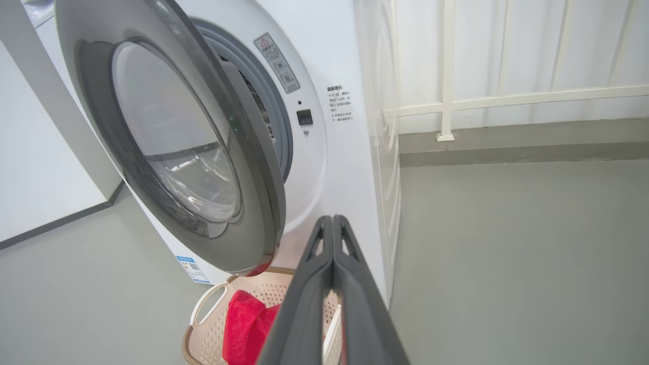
Looking at this photo, what's the depth of the point at [401, 41] in cm?
Answer: 113.7 centimeters
What's the camera depth reading for the point at [470, 181] in cm?
Answer: 101.9 centimeters
in the picture how much farther away the point at [271, 294] is than the point at [228, 134]
Use cm.
Answer: 36.6 centimeters
From the point at [518, 139], how far is the pale railing located at [445, 76] in cm?
Answer: 42.8 centimeters
Camera-wise, the point at [428, 149] or the point at [244, 121], which is closer?
Answer: the point at [244, 121]
i need the depth for the pale railing located at [445, 76]
Use cm.
Answer: 110.4 centimeters
